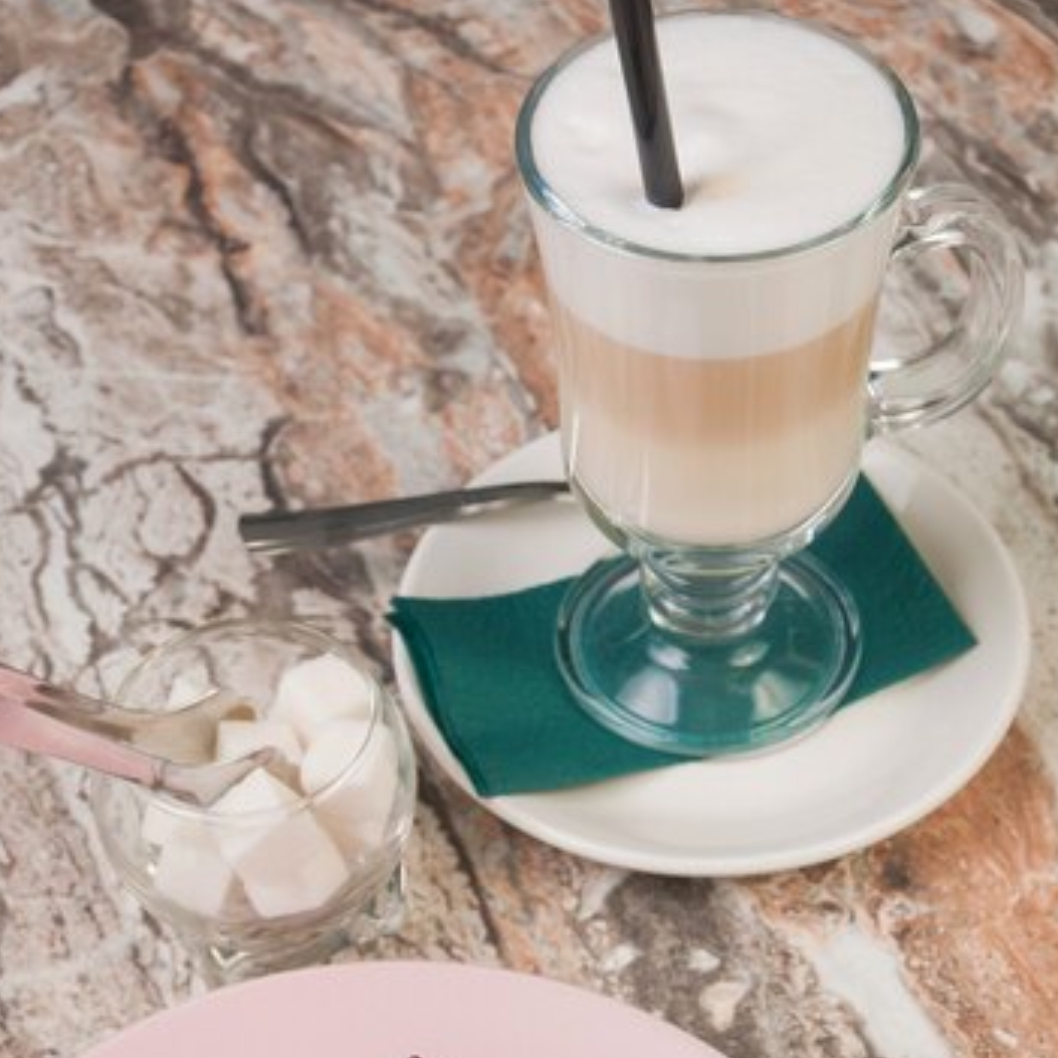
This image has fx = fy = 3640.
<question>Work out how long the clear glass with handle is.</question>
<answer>Estimated 15.8 cm.</answer>
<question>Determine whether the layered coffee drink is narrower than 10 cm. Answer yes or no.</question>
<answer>Yes</answer>
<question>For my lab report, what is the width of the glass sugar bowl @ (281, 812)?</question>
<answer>Around 6.9 cm across.</answer>
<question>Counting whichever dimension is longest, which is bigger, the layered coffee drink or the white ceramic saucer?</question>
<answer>I'd go with the white ceramic saucer.</answer>
